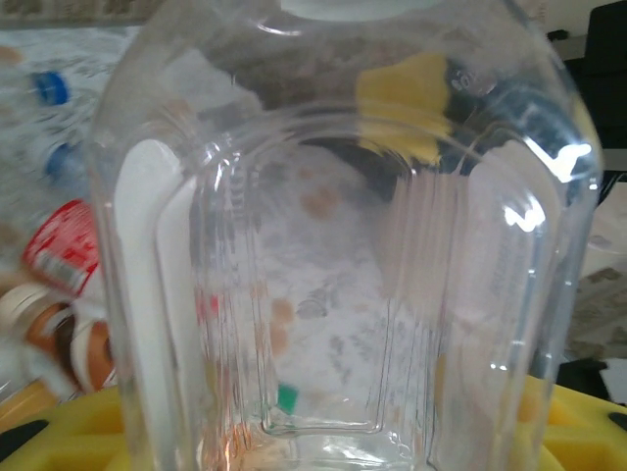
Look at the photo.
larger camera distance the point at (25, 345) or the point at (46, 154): the point at (46, 154)
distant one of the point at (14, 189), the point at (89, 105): the point at (89, 105)
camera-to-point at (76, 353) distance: 24 centimeters
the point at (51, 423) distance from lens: 6 centimeters
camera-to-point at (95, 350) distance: 24 centimeters
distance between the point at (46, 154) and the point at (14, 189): 4 centimeters
